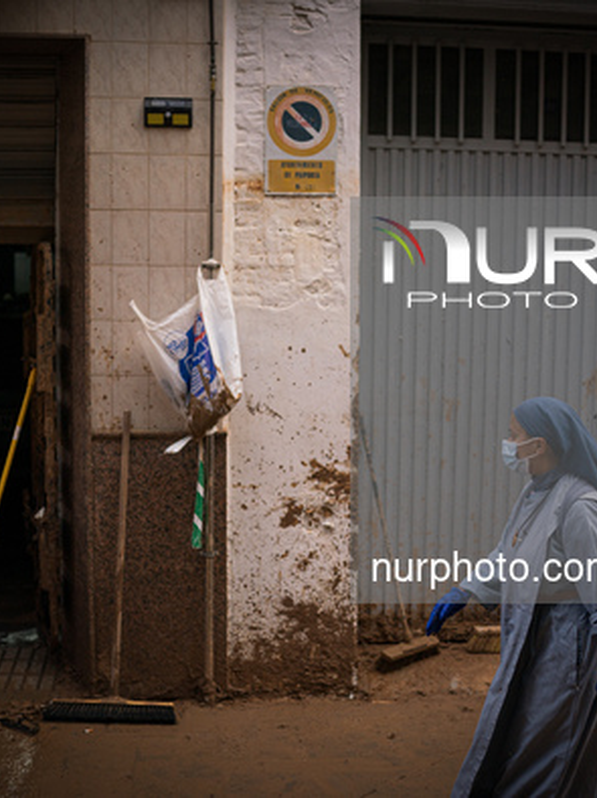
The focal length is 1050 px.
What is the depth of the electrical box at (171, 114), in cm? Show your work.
Edges: (143, 112), (193, 113)
Physical size ~ 24.1 cm
Apparent size = sqrt((193 - 143)**2 + (113 - 112)**2) = 50 px
Distance = focal length * physical size / apparent size = 1050 * 24.1 / 50 = 506.1 cm
